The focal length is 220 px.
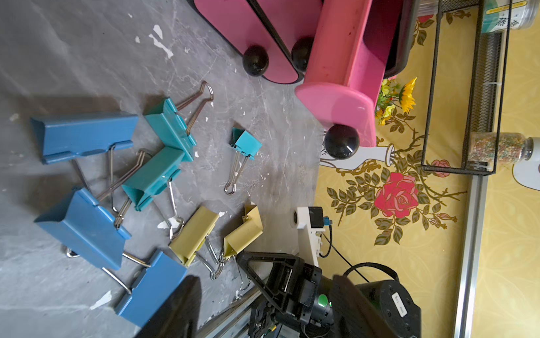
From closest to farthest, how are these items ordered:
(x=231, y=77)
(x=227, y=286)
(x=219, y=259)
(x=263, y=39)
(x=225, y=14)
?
(x=225, y=14) → (x=263, y=39) → (x=231, y=77) → (x=219, y=259) → (x=227, y=286)

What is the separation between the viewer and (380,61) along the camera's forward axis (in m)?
0.269

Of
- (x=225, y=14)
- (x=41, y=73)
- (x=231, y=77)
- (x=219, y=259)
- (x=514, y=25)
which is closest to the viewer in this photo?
(x=41, y=73)

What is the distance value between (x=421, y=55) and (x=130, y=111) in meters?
0.803

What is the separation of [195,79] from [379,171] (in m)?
0.639

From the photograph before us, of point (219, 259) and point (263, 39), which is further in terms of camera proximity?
point (219, 259)

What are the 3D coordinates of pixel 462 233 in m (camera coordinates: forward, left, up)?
(0.604, -0.505, -0.157)

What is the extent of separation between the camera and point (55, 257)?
134mm

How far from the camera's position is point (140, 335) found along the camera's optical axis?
0.068m

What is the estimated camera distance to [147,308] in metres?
0.182

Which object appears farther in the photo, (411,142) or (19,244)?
(411,142)

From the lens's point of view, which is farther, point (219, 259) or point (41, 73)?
point (219, 259)

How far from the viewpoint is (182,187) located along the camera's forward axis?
0.219 m

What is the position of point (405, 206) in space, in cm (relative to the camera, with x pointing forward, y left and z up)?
(66.3, -39.4, -10.2)

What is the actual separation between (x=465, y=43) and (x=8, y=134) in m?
0.917

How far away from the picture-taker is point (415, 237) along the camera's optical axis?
647mm

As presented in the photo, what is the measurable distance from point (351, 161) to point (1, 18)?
2.453ft

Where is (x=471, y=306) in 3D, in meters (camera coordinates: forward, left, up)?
(0.560, -0.487, -0.311)

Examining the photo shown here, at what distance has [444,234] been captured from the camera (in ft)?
2.034

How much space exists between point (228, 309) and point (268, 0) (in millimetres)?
360

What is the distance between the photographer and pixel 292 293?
0.300 meters

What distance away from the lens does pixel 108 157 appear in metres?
0.154

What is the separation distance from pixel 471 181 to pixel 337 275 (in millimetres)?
697
